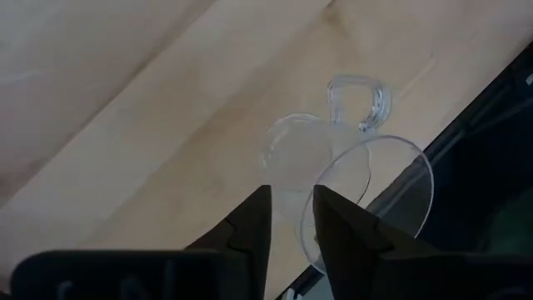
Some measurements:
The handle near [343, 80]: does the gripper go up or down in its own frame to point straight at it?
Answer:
The gripper should go up.
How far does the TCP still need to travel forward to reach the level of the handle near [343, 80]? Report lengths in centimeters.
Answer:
Still 12 cm.
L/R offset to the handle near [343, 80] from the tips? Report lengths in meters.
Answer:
That's 0.05 m right.
